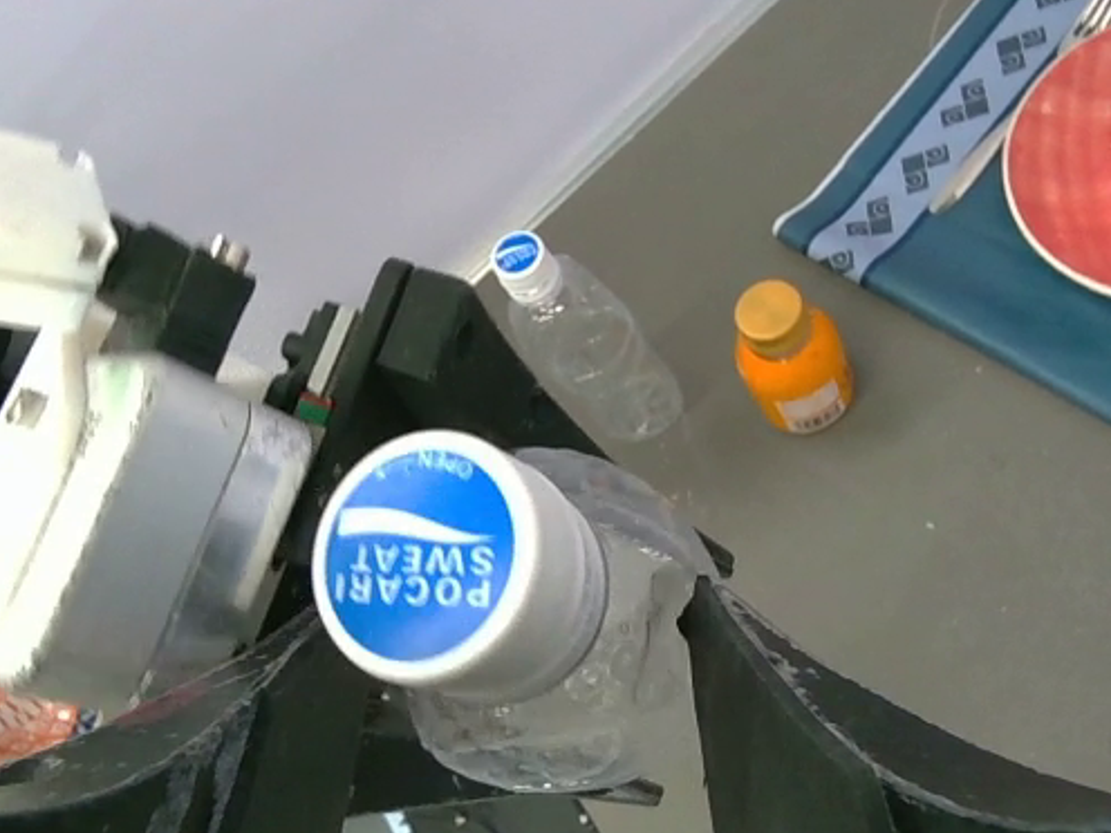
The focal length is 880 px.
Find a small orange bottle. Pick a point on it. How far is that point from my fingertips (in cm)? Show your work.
Where the fingertips would meet: at (528, 599), depth ≈ 14.9 cm
Small orange bottle: at (796, 363), depth ≈ 51.8 cm
Forward = object depth - fingertip depth = 51.8 - 14.9 = 36.9 cm
Right of the fingertips ≈ 14.9 cm
Down from the fingertips ≈ -8.9 cm
Straight-line distance = √(forward² + right² + down²) = √(36.9² + 14.9² + (-8.9)²) = 40.8 cm
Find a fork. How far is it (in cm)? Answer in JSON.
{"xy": [1103, 12], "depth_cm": 58.2}
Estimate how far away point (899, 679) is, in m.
0.518
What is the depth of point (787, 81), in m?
0.686
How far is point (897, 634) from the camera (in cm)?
52.6
